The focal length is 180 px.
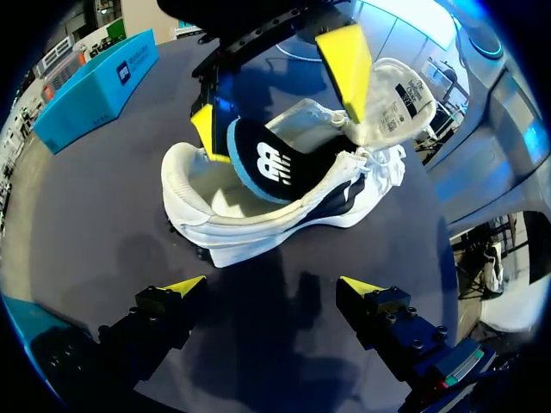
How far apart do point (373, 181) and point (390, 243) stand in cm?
10.1

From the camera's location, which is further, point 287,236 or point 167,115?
point 167,115

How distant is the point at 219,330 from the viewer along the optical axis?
153mm

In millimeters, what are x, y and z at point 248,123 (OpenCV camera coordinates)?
(-15, -52, 98)

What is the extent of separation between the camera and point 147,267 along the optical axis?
165mm

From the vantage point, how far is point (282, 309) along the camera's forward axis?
17.0cm

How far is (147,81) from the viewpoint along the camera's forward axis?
29.9 cm

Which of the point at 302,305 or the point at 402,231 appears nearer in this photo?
the point at 302,305

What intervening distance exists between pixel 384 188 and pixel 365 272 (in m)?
0.104

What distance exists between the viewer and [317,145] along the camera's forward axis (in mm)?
151

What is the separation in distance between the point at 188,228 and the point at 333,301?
168mm

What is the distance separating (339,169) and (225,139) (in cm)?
7.3

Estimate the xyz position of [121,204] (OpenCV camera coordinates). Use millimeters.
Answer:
(-209, -9, 185)

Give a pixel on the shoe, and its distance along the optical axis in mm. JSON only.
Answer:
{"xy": [267, 227], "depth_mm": 119}

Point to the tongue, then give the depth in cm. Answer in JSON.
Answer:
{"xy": [392, 99], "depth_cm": 10.4}

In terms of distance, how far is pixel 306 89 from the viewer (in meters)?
0.319

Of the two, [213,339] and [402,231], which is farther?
[402,231]

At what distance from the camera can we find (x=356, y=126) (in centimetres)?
13.4

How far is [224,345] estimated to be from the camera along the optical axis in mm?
147
